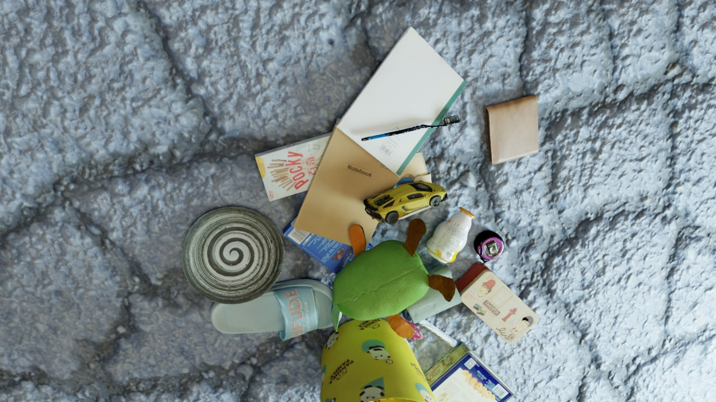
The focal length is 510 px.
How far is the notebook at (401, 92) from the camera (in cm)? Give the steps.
Edge pixels: (439, 54), (367, 151)
Physical size ≈ 20.9 cm
Size in pixels = √((439 - 367)² + (151 - 54)²) = 121 px
Distance = focal length · physical size / size in pixels = 510 · 20.9 / 121 = 88.1 cm
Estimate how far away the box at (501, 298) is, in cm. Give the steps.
Edge pixels: (464, 273), (525, 333)
Physical size ≈ 17.7 cm
Size in pixels = √((525 - 464)² + (333 - 273)²) = 86 px
Distance = focal length · physical size / size in pixels = 510 · 17.7 / 86 = 105.0 cm
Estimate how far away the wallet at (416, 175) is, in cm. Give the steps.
Edge pixels: (416, 153), (417, 213)
Physical size ≈ 11.2 cm
Size in pixels = √((417 - 416)² + (213 - 153)²) = 60 px
Distance = focal length · physical size / size in pixels = 510 · 11.2 / 60 = 95.2 cm
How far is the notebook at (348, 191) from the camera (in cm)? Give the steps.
Edge pixels: (339, 129), (296, 229)
Physical size ≈ 19.3 cm
Size in pixels = √((339 - 296)² + (229 - 129)²) = 109 px
Distance = focal length · physical size / size in pixels = 510 · 19.3 / 109 = 90.3 cm
